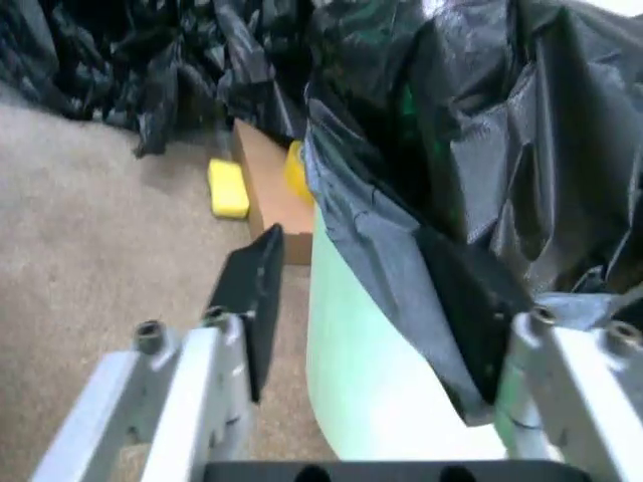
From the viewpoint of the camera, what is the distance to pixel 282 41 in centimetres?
72.1

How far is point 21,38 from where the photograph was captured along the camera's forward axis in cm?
53.5

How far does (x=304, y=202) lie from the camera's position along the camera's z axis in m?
0.674

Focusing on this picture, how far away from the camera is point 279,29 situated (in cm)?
71.8

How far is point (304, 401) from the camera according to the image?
48.5 centimetres

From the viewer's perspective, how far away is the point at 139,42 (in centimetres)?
64.2

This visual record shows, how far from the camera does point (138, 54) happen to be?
0.641 m

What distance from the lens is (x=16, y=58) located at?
21.03 inches
